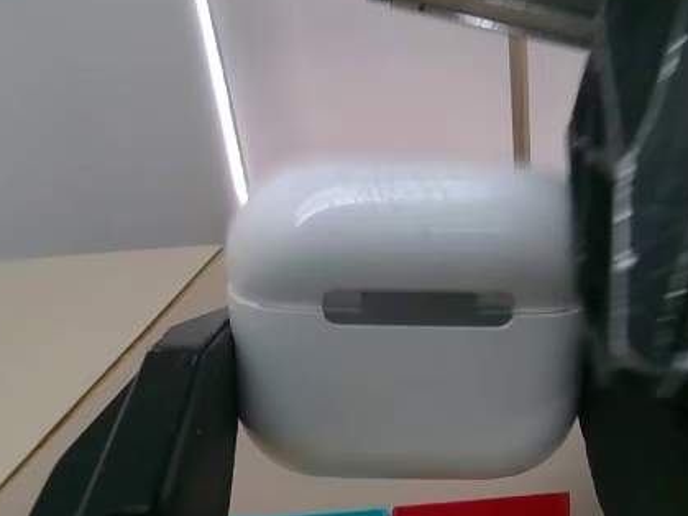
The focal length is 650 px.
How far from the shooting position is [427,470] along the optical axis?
0.288ft

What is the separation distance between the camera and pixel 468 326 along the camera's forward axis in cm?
7.9

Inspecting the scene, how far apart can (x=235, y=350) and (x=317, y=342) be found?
0.040ft

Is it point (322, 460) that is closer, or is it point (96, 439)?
point (96, 439)

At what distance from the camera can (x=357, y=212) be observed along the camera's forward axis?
3.00 inches

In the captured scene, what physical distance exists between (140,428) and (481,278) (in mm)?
41

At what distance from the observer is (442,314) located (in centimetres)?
7.9

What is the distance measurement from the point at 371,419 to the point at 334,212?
0.028 m

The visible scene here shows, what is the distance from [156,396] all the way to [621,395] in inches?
2.10

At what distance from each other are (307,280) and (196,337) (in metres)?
0.016

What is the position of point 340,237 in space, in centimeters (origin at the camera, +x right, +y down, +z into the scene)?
(-0.1, -0.2, 7.6)

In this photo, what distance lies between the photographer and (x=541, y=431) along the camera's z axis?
0.083 meters

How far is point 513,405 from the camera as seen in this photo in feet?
0.269

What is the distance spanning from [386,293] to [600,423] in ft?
0.107

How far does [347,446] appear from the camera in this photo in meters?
0.087

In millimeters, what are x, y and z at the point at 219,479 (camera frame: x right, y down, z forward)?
(-15, 27, 78)

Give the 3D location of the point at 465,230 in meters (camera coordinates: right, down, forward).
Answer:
(0.014, -0.003, 0.075)

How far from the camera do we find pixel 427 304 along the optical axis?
3.08 inches

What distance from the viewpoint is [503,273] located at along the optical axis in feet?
0.248
